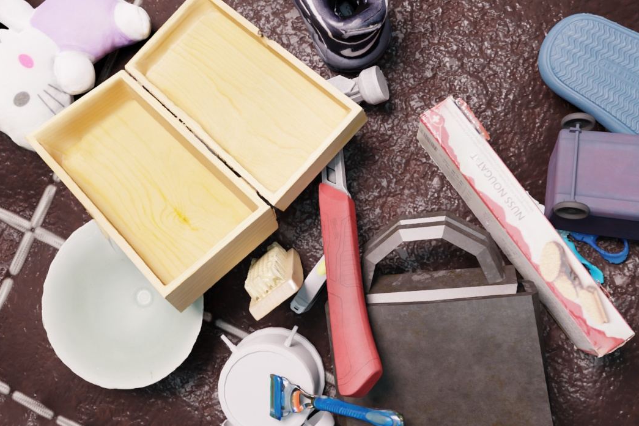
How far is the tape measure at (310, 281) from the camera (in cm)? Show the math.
Edge pixels: (325, 260), (293, 311)
Physical span ≈ 6.1 cm
Apparent span = √((325 − 293)² + (311 − 260)²) = 60 px
Focal length ≈ 560 px
Depth = focal length × physical span / apparent span = 560 × 6.1 / 60 = 56.9 cm
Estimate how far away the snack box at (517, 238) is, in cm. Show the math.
Edge pixels: (431, 108), (611, 352)
Physical span ≈ 29.4 cm
Apparent span = √((611 − 431)² + (352 − 108)²) = 303 px
Depth = focal length × physical span / apparent span = 560 × 29.4 / 303 = 54.3 cm
